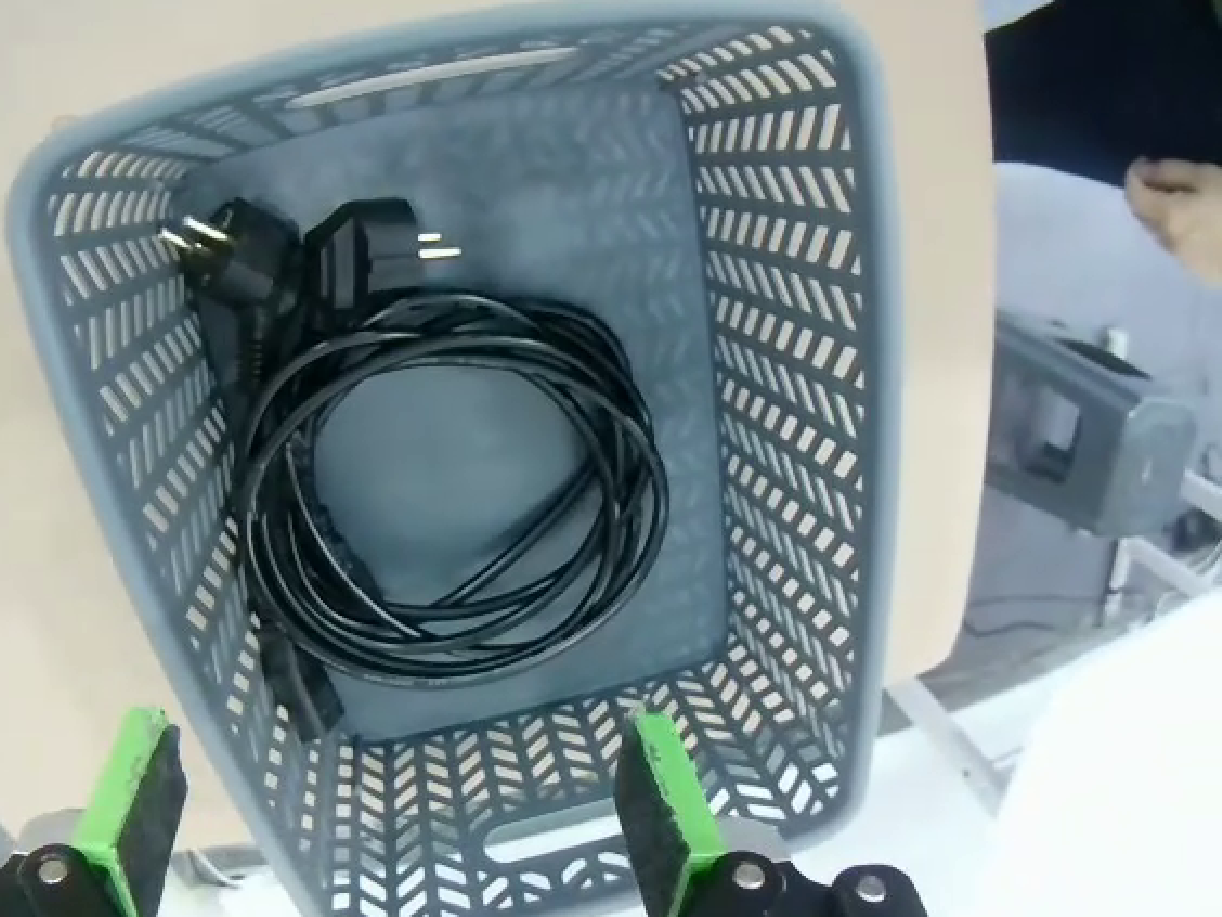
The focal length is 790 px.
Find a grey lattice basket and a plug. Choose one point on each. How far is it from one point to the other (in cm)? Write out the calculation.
Grey lattice basket: at (378, 831), depth: about 33.0 cm
Plug: at (367, 254), depth: about 25.5 cm
Offset across the image: about 23.0 cm
Depth offset = 33.0 - 25.5 = 7.5 cm
Distance = sqrt(offset across the image^2 + depth offset^2) = sqrt(23.0^2 + 7.5^2) = 24.2 cm
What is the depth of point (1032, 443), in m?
1.402
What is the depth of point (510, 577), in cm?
35.3
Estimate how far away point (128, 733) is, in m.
0.115
